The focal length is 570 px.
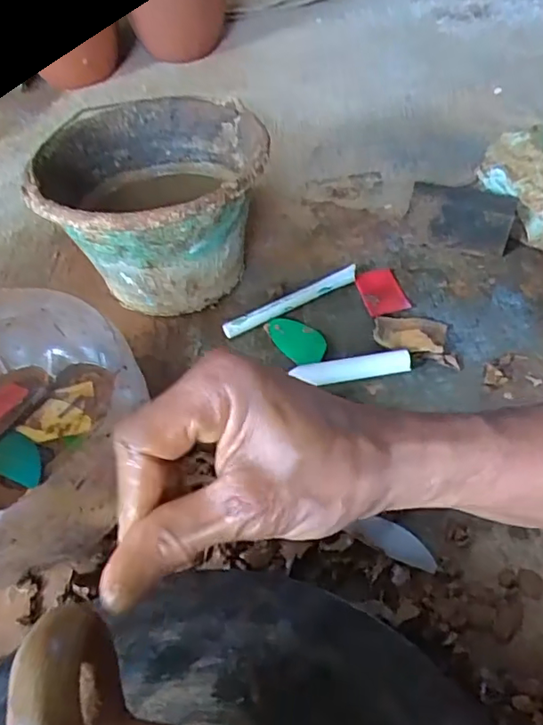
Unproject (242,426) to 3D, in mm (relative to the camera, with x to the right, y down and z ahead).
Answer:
(-11, 25, 221)

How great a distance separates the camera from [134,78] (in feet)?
3.780

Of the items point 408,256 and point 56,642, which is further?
point 408,256

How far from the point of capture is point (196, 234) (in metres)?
0.556

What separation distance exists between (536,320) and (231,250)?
0.330 m

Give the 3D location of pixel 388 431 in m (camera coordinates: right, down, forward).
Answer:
(0.050, 0.030, 0.243)

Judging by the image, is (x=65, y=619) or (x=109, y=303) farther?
(x=109, y=303)

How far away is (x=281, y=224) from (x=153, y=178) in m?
0.173

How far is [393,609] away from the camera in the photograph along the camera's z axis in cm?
41.0

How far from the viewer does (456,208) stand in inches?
25.17

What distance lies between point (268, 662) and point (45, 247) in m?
0.646

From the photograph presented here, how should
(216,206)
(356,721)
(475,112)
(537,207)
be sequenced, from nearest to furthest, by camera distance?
1. (356,721)
2. (216,206)
3. (537,207)
4. (475,112)

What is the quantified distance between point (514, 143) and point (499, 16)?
764mm

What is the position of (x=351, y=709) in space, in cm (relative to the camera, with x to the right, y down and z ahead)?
(4.2, 18.4, 30.2)

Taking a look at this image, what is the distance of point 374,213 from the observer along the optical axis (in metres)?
0.749

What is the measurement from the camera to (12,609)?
0.448 metres

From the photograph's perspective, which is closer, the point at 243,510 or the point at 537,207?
the point at 243,510

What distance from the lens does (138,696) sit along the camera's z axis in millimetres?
316

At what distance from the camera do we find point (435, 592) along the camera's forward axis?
16.64 inches

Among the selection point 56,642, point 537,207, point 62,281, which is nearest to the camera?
point 56,642

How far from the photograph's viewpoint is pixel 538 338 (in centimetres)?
57.5

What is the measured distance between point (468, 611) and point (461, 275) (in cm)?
37.3

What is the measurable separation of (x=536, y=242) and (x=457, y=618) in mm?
422
